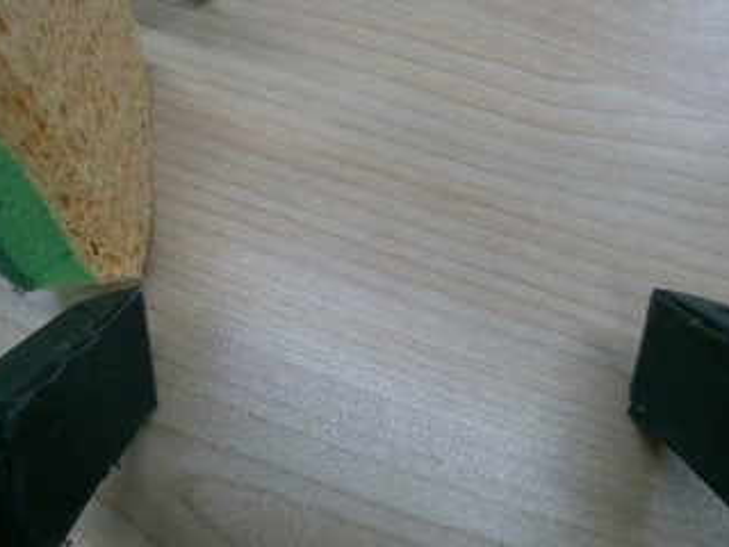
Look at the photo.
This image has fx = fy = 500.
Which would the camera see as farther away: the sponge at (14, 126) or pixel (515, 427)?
Pixel (515, 427)

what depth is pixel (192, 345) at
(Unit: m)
About 0.101 m

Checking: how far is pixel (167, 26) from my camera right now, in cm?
About 14.3 cm

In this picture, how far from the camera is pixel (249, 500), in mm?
About 89 mm

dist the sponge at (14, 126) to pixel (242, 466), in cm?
About 6.7 cm

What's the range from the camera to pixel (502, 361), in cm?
About 10.2 cm

